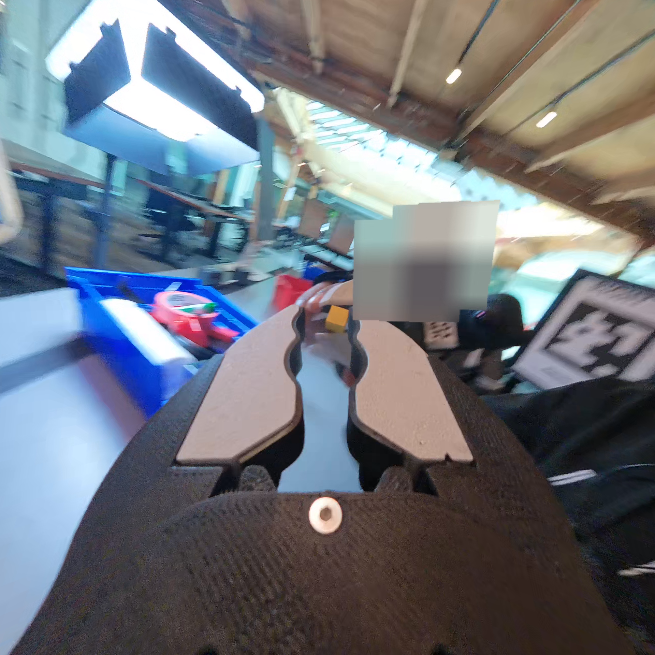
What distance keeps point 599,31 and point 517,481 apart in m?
4.123

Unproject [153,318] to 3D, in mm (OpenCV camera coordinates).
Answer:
(-280, -15, 442)

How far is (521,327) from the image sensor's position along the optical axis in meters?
0.202

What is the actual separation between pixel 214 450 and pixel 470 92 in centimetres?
514.1

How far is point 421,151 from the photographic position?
466.1 centimetres

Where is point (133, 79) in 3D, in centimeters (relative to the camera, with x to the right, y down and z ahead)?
(-22.7, -28.9, 32.0)

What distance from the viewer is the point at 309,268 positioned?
145.0 cm

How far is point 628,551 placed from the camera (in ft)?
0.775

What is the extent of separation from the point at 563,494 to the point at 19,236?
3625 millimetres

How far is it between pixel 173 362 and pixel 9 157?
1.833 m

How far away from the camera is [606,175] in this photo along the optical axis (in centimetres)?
403.4

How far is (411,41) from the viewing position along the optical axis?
298.3cm

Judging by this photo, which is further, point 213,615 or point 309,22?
point 309,22

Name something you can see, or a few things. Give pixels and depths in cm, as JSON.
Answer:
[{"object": "pale grey table", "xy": [42, 443], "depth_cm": 28.1}, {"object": "white roll", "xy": [142, 328], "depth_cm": 40.0}, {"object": "red dispenser", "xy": [183, 316], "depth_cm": 43.7}, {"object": "open blue plastic bin", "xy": [117, 340], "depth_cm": 34.4}, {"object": "wood-beam ceiling", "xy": [443, 53], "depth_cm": 322.9}, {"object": "bright rectangular light panel", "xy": [162, 111], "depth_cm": 47.6}]

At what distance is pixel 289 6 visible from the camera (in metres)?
3.529

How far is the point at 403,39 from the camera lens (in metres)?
3.286

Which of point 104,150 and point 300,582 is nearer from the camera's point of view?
point 300,582

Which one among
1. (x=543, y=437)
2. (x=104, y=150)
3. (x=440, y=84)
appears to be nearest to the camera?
(x=543, y=437)
